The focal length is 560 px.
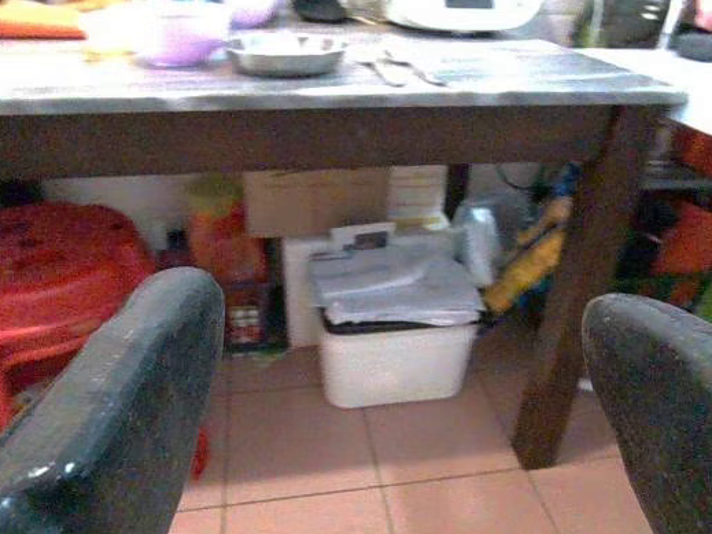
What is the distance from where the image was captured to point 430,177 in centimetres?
120.8

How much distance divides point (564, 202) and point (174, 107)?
732mm

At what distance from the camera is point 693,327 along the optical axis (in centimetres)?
8.0

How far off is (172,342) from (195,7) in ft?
2.575

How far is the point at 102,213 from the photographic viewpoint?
91.8 cm

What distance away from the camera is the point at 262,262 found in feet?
4.149

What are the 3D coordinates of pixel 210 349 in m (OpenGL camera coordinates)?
(-0.024, -0.014, -0.094)

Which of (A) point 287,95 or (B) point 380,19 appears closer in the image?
(A) point 287,95

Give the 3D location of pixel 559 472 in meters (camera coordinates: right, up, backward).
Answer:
(0.377, -0.381, -1.030)

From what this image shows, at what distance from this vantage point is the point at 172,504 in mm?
81

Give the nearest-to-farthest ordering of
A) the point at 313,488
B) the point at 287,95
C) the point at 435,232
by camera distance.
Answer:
the point at 287,95 → the point at 313,488 → the point at 435,232

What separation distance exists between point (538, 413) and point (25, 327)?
2.635 ft

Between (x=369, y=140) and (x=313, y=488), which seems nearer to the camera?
(x=369, y=140)

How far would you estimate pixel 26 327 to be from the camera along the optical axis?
75.6cm

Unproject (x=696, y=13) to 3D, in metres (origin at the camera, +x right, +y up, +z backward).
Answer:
(0.570, 0.425, -0.928)

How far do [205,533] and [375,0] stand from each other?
106.6cm

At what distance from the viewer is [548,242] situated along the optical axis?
3.560ft

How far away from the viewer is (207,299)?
0.093m

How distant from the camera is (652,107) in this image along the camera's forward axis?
673 mm

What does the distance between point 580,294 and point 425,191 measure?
474 millimetres

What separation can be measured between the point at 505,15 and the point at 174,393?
1020 mm

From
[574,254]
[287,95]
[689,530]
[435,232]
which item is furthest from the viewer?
[435,232]

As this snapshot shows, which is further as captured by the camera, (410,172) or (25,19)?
(410,172)
